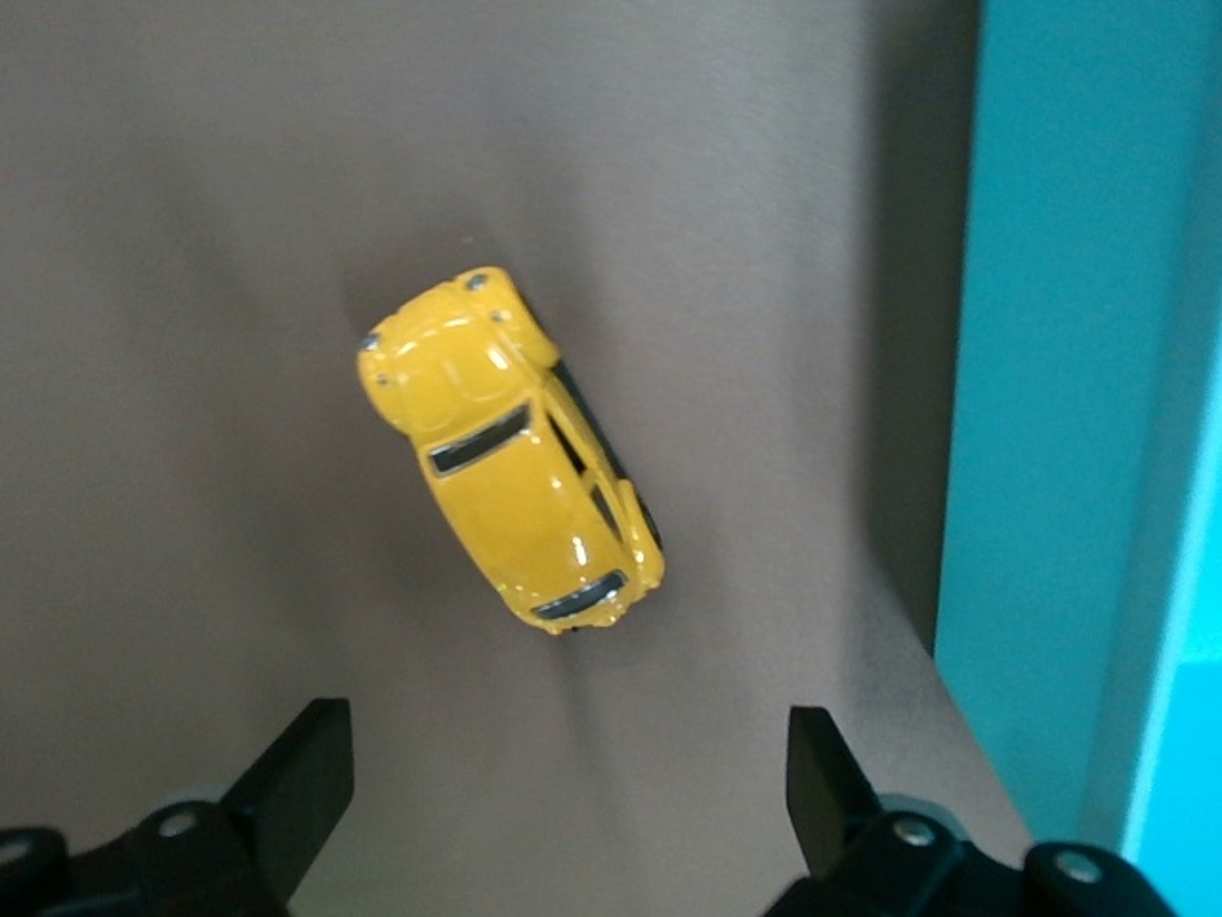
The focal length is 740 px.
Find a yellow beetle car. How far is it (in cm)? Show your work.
Pixel: (461, 371)
Opposite edges: (414, 298), (619, 616)
Size in pixels = √((619 − 414)² + (616 − 298)²) = 378 px
True size ≈ 10.1 cm
Depth = focal length × true size / size in pixels = 740 × 10.1 / 378 = 19.8 cm
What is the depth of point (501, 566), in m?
0.192
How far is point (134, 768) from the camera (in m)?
0.249
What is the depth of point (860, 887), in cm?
9.0
